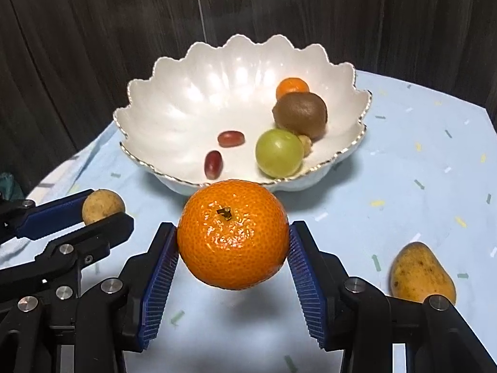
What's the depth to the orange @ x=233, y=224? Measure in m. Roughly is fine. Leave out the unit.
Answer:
0.10
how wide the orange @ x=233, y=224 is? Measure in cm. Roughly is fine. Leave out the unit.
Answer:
4
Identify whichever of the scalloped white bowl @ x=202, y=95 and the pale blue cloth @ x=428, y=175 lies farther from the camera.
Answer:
scalloped white bowl
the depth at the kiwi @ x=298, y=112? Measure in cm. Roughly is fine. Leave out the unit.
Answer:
31
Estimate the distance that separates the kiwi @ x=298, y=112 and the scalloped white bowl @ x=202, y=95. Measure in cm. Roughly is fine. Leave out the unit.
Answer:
16
